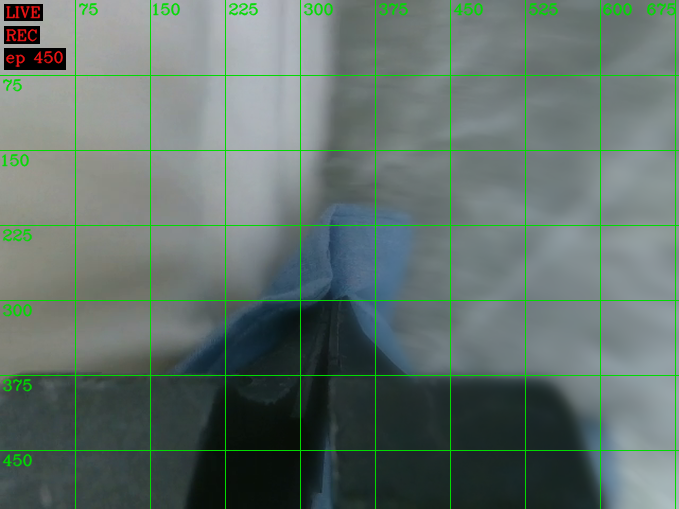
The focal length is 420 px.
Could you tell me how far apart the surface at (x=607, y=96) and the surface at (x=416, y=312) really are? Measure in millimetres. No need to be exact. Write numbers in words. One hundred fifty-seven millimetres
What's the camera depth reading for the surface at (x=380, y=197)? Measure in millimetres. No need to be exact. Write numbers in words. Two hundred sixty-five millimetres
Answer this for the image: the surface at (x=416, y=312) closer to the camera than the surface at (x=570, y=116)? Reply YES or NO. NO
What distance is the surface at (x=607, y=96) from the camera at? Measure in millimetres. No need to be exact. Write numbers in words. One hundred ninety-three millimetres
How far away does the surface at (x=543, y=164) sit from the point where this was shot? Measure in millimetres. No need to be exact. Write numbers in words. Two hundred fourteen millimetres
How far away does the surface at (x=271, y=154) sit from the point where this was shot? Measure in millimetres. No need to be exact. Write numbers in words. Two hundred fifty-one millimetres
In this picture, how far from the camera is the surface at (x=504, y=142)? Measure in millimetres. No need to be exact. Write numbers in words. Two hundred twenty-one millimetres
